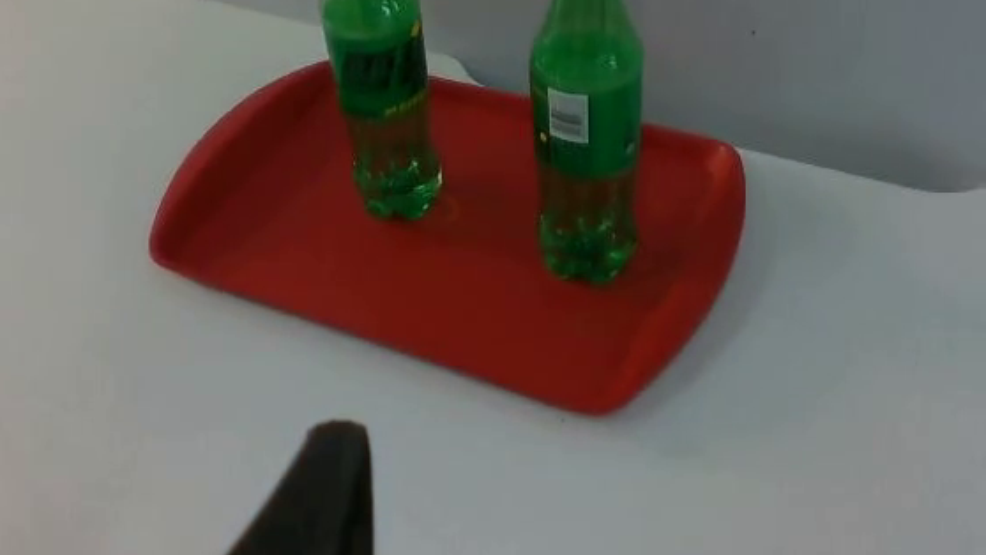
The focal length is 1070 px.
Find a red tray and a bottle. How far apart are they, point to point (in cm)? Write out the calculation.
Red tray: pixel (262, 221), depth ≈ 76.0 cm
Bottle: pixel (371, 4), depth ≈ 63.9 cm
Gap in the image plane ≈ 15.6 cm
Depth gap = 76.0 - 63.9 = 12.1 cm
Straight-line distance = √(gap in the image plane² + depth gap²) = √(15.6² + 12.1²) = 19.7 cm
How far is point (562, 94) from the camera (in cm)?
58.8
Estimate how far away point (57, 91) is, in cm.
91.8
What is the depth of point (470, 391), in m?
0.635
